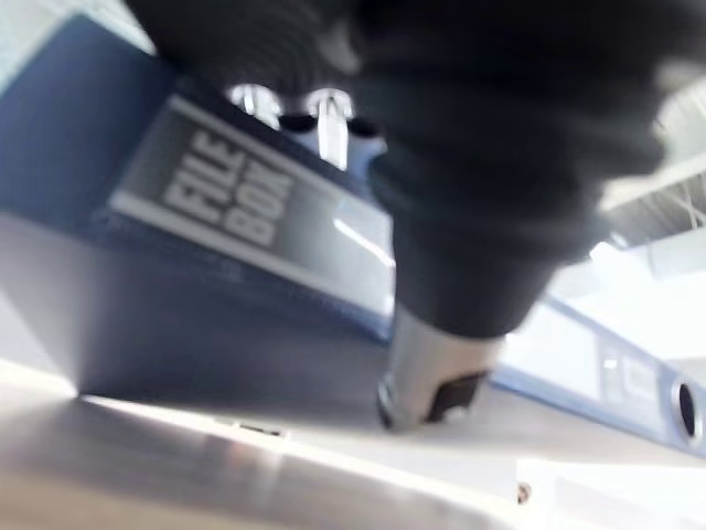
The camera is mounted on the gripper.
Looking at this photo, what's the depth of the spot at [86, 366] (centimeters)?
15.1 cm
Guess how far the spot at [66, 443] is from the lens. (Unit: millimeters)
94 mm
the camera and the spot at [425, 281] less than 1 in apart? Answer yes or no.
no
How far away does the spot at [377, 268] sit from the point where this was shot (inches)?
3.8 in
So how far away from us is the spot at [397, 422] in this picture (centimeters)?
10.3 cm
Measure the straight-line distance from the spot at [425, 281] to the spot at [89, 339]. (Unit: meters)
0.125 m
